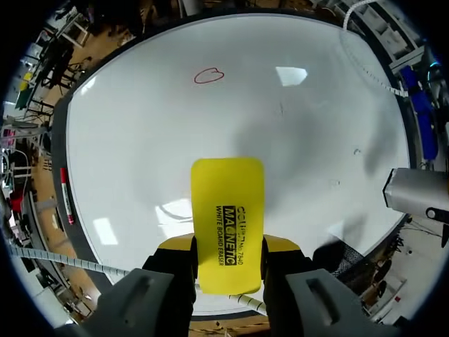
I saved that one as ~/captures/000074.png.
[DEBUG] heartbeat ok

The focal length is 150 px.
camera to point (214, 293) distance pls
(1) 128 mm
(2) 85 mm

(2)

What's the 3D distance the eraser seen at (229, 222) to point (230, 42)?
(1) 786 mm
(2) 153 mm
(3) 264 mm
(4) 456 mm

(3)

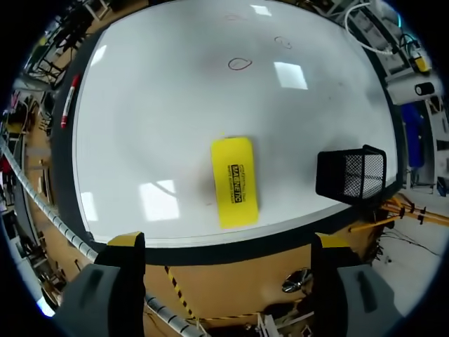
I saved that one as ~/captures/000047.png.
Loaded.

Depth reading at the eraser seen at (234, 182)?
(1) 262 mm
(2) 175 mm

(2)

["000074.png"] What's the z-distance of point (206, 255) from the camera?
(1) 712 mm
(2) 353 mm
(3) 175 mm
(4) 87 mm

(4)

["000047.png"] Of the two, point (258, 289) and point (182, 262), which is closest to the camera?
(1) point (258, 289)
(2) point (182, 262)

(2)

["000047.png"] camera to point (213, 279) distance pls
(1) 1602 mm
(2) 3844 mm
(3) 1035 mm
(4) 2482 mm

(3)

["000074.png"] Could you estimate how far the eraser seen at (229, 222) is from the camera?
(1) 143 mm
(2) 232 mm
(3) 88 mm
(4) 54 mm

(3)

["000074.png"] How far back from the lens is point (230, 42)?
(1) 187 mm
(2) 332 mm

(1)

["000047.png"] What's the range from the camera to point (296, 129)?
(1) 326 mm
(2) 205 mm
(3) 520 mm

(2)

